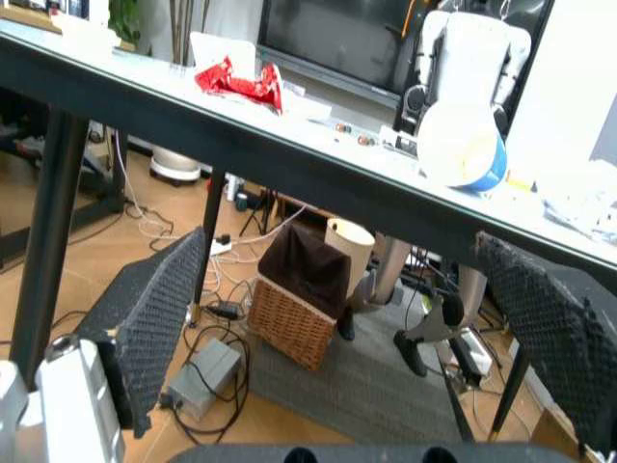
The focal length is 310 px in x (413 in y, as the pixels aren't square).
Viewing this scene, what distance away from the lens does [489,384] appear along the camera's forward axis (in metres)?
1.605

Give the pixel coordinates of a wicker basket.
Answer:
(289, 319)

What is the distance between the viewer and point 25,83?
13.84 inches

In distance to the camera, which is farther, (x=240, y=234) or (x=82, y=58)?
(x=240, y=234)

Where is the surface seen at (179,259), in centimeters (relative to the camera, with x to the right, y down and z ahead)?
(-3.8, 0.6, 9.2)

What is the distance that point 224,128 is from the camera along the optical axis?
0.321 metres

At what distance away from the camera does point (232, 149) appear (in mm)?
329

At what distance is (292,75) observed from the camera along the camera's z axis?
8.377ft

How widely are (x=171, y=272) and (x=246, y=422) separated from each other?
1.061 m

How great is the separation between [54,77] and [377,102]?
2461mm

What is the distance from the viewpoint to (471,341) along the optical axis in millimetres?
1742

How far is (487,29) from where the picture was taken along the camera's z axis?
1.010 meters

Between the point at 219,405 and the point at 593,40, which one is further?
the point at 593,40

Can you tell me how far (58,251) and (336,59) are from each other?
2.293 meters

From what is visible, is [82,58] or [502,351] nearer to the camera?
[82,58]

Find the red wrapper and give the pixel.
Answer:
(236, 81)

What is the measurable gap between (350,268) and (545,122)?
2013 millimetres

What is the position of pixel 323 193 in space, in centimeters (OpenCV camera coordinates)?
(1.7, -3.0, 32.5)

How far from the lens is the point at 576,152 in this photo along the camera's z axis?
2.335 metres
